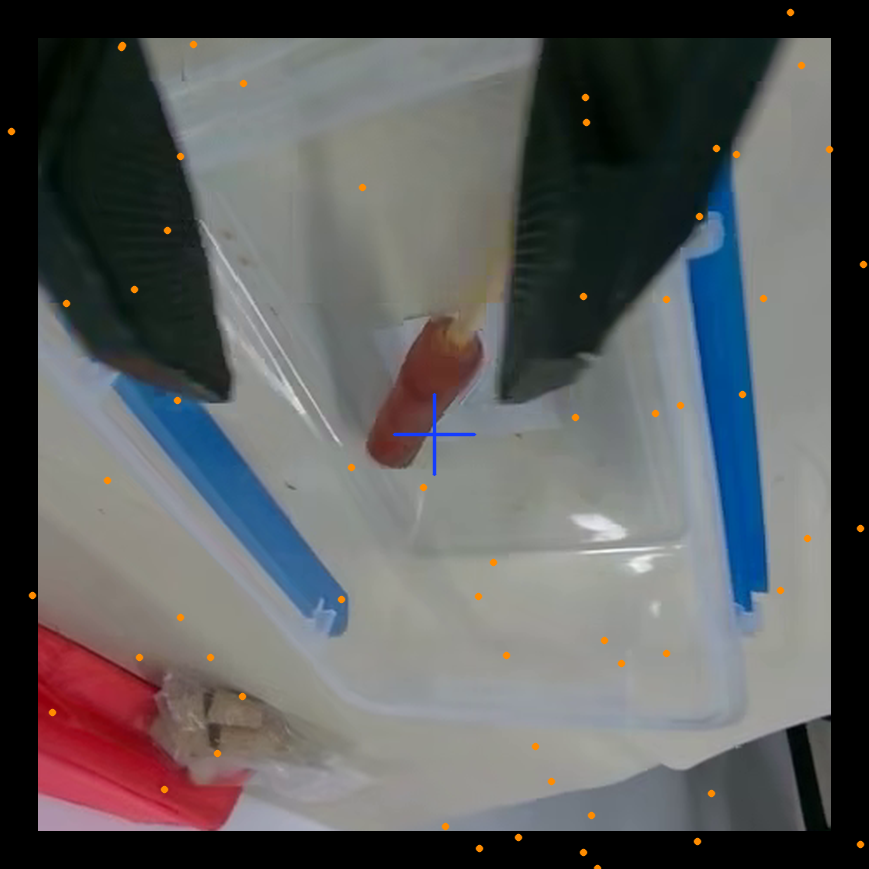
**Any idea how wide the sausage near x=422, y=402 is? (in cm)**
1.8

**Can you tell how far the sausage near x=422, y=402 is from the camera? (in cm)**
20.7

